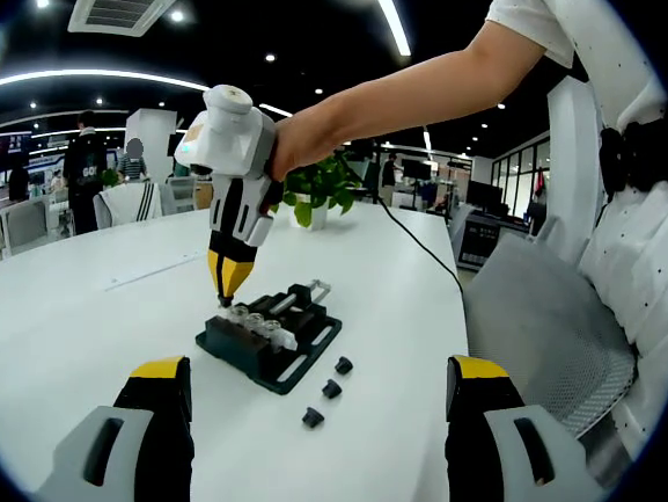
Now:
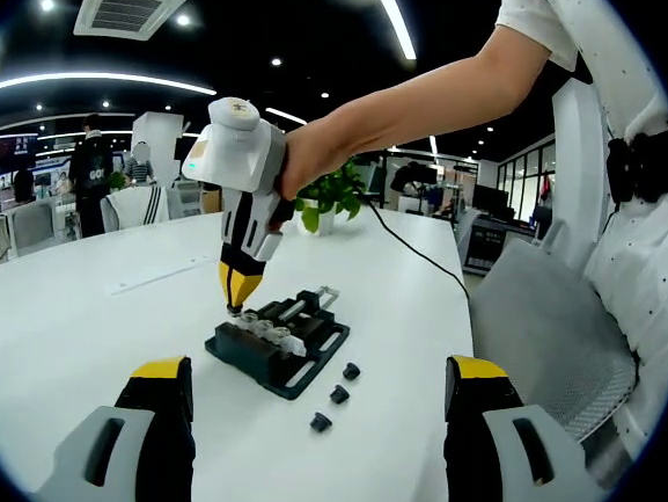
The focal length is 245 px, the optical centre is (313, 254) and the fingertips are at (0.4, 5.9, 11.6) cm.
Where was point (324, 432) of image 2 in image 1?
[316, 428]
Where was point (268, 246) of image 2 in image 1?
[259, 230]
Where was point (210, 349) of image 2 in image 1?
[200, 343]
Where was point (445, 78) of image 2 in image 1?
[431, 70]
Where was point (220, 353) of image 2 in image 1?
[210, 347]
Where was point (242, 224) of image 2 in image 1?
[233, 210]
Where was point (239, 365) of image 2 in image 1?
[229, 359]
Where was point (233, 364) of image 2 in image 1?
[223, 358]
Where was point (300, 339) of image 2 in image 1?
[291, 332]
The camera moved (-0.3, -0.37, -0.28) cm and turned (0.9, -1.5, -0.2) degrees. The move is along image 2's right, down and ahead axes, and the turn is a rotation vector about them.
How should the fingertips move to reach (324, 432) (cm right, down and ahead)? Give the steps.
Same point in image 1: (316, 428)
Lens distortion: too large to triangulate
Depth ≈ 18.0 cm
Right of the camera ≈ 1.0 cm
Down from the camera ≈ 16.3 cm
From the fingertips = (right, down, depth) − fingertips = (1.0, 16.3, 18.0) − (0.4, 5.9, 11.6) = (0.6, 10.4, 6.4) cm
Would closing now pinch that exact spot? no
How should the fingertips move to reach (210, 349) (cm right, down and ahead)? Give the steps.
Same point in image 1: (200, 343)
Lens distortion: too large to triangulate
Depth ≈ 26.8 cm
Right of the camera ≈ -12.8 cm
Down from the camera ≈ 11.8 cm
From the fingertips = (right, down, depth) − fingertips = (-12.8, 11.8, 26.8) − (0.4, 5.9, 11.6) = (-13.2, 5.9, 15.2) cm
Would closing now pinch that exact spot? no
